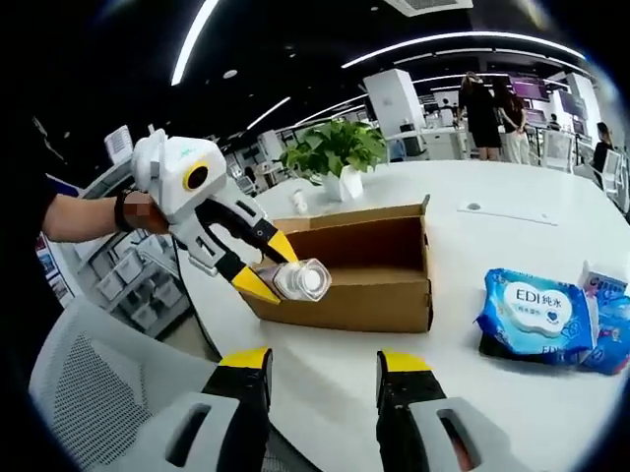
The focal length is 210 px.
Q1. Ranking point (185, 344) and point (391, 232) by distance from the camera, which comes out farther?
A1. point (185, 344)

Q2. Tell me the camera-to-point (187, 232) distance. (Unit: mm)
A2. 168 mm

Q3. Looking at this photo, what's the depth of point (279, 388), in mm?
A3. 227 mm

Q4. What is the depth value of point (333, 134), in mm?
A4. 597 mm

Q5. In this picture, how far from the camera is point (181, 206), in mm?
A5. 149 mm

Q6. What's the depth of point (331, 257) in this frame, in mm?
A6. 414 mm

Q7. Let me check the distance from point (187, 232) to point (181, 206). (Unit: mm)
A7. 29 mm

